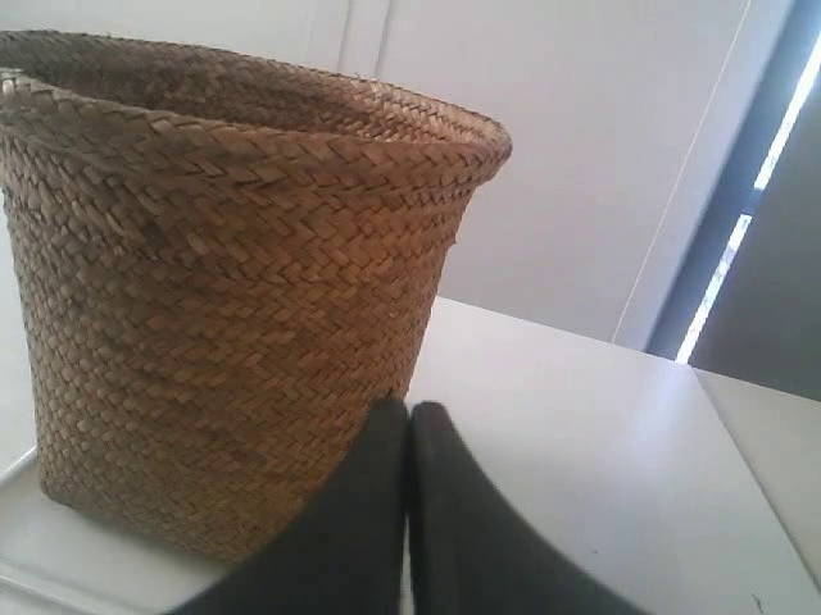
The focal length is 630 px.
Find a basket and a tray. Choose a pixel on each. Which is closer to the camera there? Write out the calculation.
Basket: at (218, 296), depth ~ 25.8 cm
Tray: at (51, 564), depth ~ 31.9 cm
Compare the depths: 25.8 < 31.9
Closer to the camera: basket
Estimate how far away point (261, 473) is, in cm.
30.8
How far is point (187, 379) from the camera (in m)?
0.280
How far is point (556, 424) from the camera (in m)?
0.551
